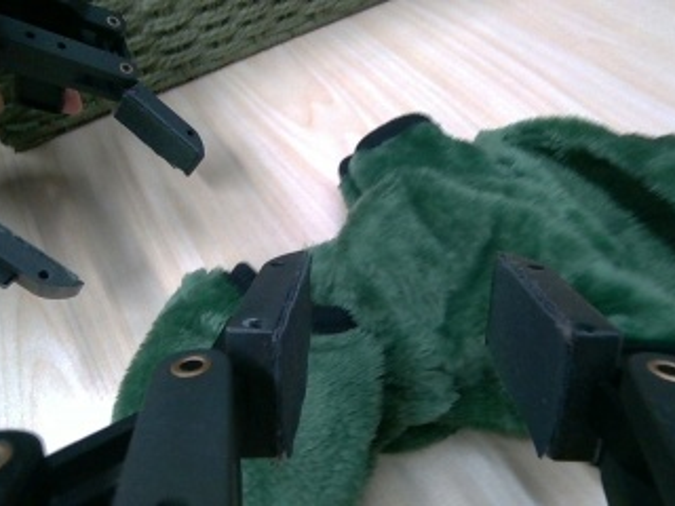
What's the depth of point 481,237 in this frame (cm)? 15.3 cm.
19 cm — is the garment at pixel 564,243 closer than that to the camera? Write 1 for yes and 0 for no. 1
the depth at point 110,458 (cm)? 6.6 cm.
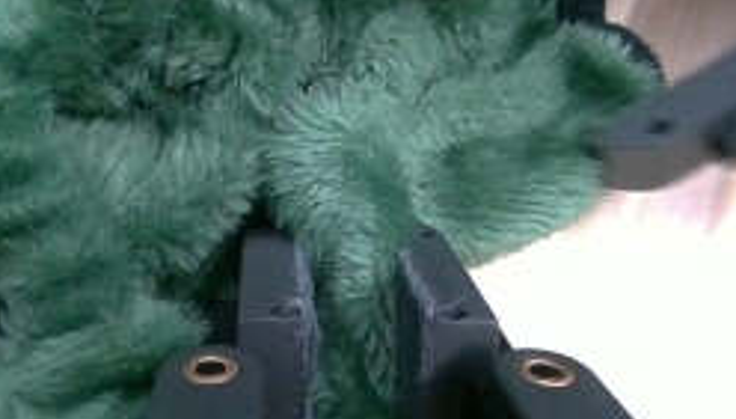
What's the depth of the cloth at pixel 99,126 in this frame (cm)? 9.1 cm.
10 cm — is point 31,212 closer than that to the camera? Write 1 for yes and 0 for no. 1
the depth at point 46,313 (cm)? 7.3 cm.
